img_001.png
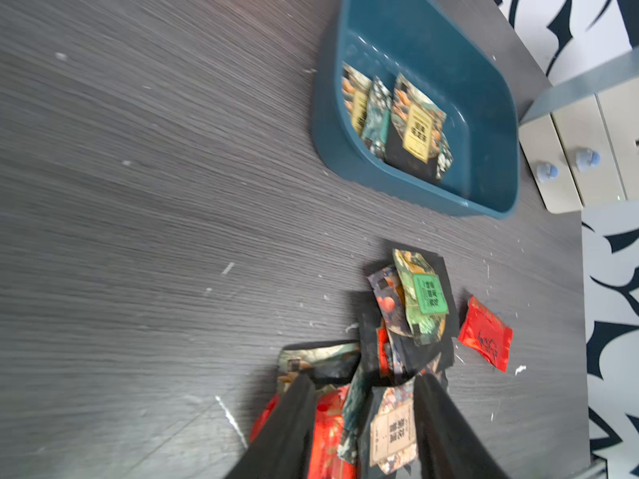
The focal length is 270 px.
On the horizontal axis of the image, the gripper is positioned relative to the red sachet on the left.
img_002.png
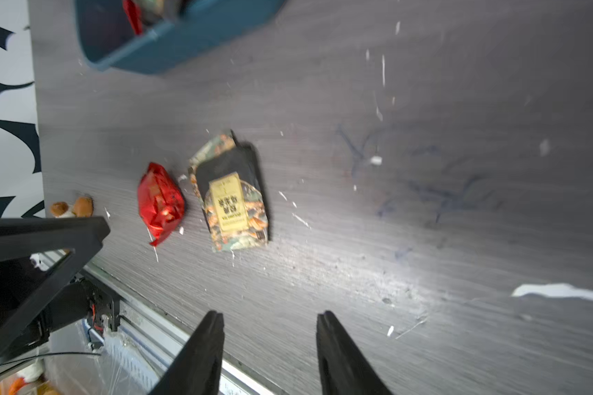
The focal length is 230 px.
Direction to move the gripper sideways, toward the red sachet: left.
